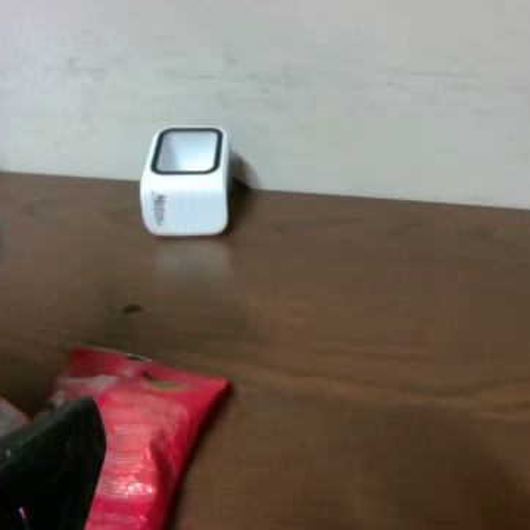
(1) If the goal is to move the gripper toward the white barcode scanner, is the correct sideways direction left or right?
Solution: left
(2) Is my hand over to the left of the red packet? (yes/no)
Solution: No.
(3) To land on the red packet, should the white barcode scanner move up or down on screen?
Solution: down
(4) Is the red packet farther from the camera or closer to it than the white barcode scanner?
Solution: closer
